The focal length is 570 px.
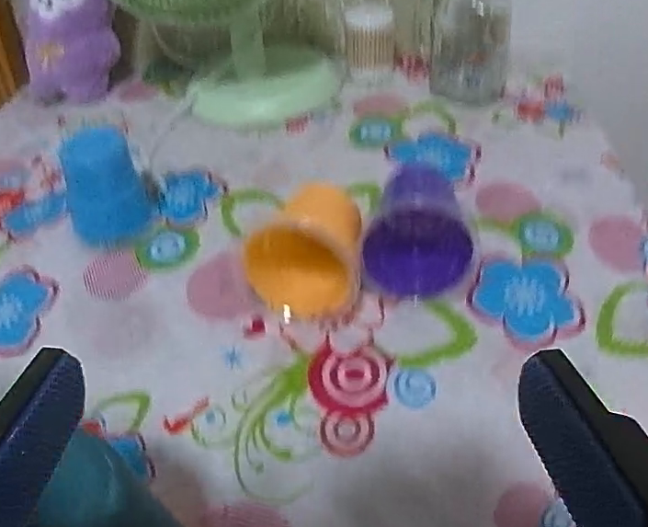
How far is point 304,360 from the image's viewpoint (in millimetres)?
339

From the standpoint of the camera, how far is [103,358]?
1.134 ft

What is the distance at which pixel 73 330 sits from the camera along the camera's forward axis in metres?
0.363

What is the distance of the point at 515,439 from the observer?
0.948ft

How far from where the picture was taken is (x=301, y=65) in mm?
600

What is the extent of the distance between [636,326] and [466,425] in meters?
0.139

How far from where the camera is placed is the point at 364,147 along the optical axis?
0.509 meters

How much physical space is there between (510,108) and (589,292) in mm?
261

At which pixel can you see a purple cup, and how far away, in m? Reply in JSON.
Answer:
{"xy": [420, 234], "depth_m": 0.408}

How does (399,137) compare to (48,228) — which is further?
(399,137)

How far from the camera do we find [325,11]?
0.637m

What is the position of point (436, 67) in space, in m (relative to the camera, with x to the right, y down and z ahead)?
(0.117, -0.198, 0.548)

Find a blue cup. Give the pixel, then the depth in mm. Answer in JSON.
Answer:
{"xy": [103, 188], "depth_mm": 390}

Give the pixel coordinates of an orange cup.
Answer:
(305, 250)

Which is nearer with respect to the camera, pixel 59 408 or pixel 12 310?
pixel 59 408

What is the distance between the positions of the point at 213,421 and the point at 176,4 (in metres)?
0.352

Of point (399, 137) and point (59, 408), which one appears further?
point (399, 137)

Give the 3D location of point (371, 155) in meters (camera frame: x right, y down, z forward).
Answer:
(0.043, -0.095, 0.497)

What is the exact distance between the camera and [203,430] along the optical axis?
0.306 m

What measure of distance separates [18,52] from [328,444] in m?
0.697
